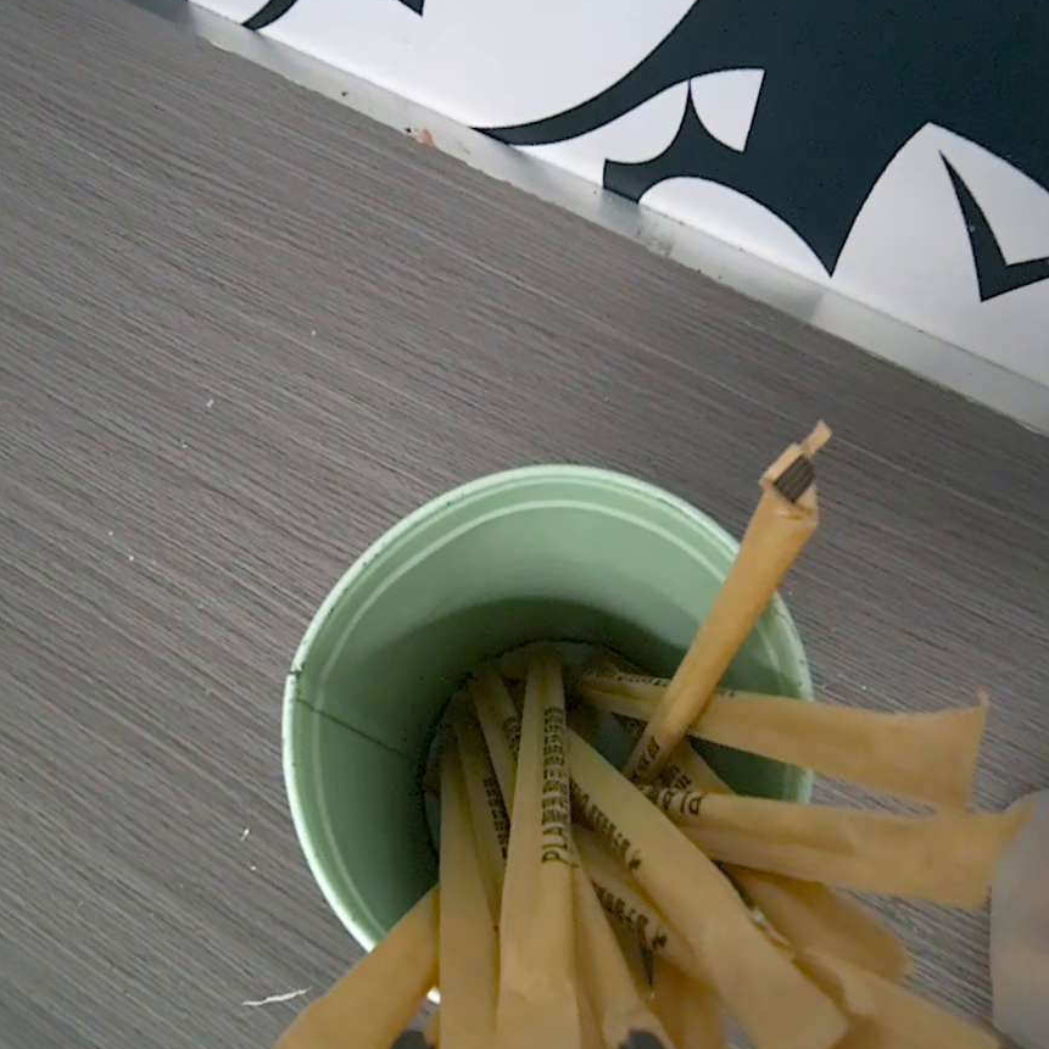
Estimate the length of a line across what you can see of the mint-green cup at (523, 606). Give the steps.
Physical span ≈ 9.8 cm
Opposite edges: (292, 818), (653, 487)
Span in pixels = √((653 − 292)² + (818 − 487)²) = 490 px
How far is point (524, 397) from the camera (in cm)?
36.0
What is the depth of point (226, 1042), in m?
0.293
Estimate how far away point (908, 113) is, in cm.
30.2
